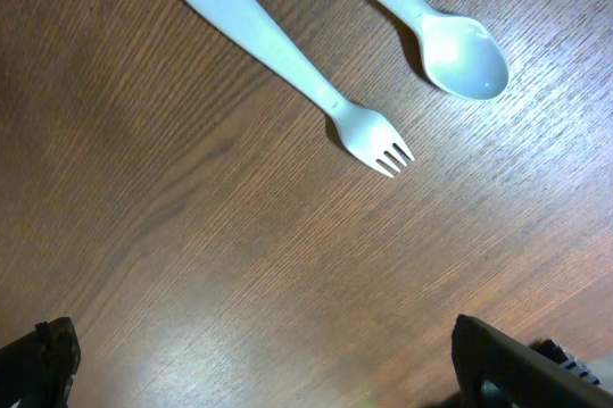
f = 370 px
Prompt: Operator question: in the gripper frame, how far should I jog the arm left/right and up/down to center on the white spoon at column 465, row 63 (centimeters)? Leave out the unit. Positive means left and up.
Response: (-10.6, 5.9)

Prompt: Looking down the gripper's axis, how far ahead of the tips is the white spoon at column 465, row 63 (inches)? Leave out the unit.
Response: 5.1

